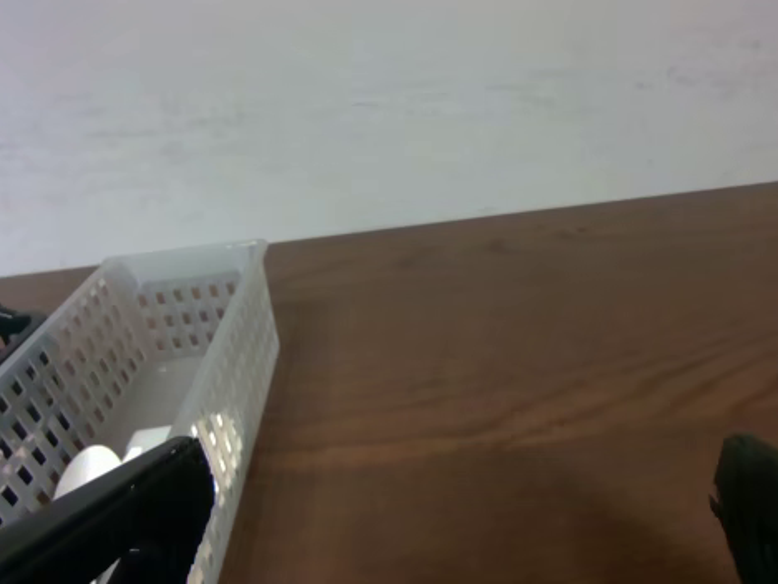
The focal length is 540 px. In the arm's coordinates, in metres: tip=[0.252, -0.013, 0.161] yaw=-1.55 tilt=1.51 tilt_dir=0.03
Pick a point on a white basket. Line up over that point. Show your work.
White basket: pixel (150, 354)
Going straight down, the gripper lands: below the image
Gap right in the image ≈ -0.259 m
Gap up in the image ≈ 0.277 m
Image right, in the arm's axes = (cos(yaw), sin(yaw)) = (cos(-1.55), sin(-1.55)) = (0.021, -1.000)
Image up, in the arm's axes = (-sin(yaw), cos(yaw)) = (1.000, 0.021)
Move = gap right × image right + gap up × image up = -0.259 × (0.021, -1.000) + 0.277 × (1.000, 0.021) = (0.272, 0.265) m
Target = tip + move = (0.252, -0.013) + (0.272, 0.265) = (0.524, 0.252) m
Length of the move = √(0.272² + 0.265²) = 0.380 m
Lined up before the move (within 0.02 m)? 0.380 ≥ 0.02, so no
